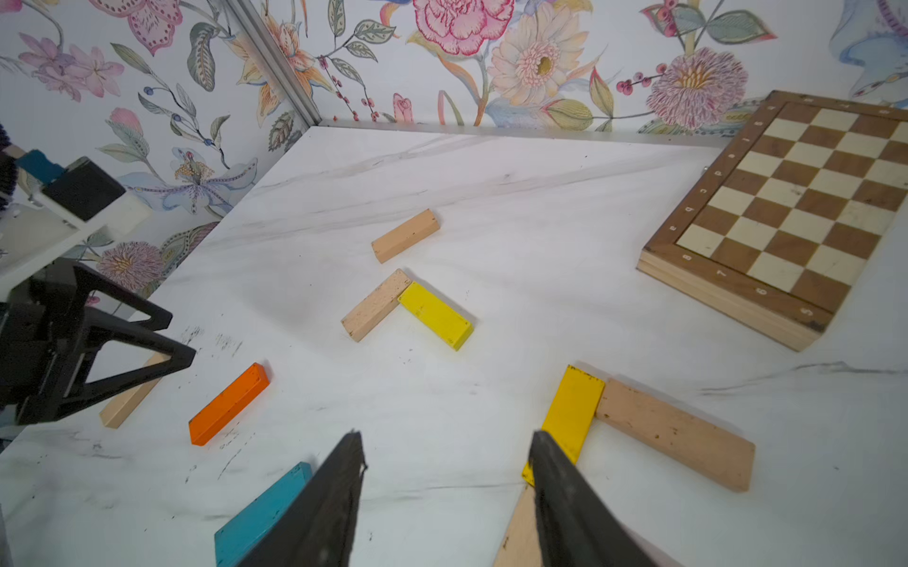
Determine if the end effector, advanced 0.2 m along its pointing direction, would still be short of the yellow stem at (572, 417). Nope
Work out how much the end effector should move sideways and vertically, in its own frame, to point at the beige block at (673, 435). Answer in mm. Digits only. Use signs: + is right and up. (159, -106)
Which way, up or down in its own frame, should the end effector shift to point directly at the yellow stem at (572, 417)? down
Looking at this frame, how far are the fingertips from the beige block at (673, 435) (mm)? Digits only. 211
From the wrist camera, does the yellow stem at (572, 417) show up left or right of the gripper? right
